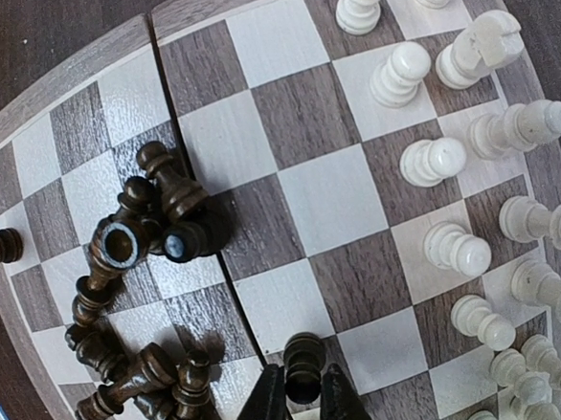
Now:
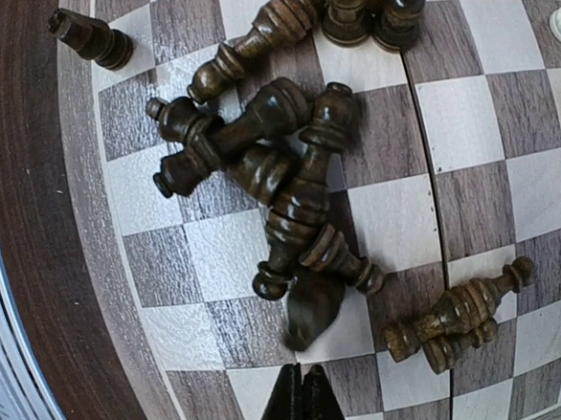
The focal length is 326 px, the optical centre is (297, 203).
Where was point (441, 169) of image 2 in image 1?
[268, 351]
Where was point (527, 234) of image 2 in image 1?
[371, 388]
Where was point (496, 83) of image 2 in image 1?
[321, 264]
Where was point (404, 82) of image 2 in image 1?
[222, 281]
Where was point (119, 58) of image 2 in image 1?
[13, 256]
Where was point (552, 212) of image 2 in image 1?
[400, 366]
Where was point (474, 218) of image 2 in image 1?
hidden
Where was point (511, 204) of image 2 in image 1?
[347, 368]
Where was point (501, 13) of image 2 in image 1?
[330, 174]
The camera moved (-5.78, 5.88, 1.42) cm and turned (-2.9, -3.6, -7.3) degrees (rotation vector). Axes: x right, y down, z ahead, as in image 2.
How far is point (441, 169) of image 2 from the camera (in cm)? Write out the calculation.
Same point in image 1: (268, 351)
Lens distortion: too large to triangulate
Estimated depth ≈ 10.0 cm
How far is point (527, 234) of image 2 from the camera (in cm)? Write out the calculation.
Same point in image 1: (371, 388)
Lens distortion: too large to triangulate
Estimated depth ≈ 9.9 cm
